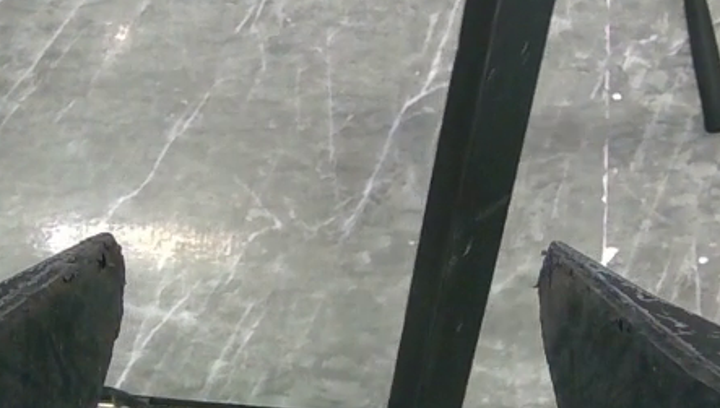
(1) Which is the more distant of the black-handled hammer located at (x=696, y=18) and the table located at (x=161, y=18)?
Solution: The black-handled hammer.
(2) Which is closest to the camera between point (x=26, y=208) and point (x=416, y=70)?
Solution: Point (x=26, y=208).
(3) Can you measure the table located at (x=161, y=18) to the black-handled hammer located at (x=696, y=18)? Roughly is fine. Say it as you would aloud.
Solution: Forty-three centimetres.
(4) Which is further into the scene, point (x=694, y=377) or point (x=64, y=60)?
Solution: Point (x=64, y=60).
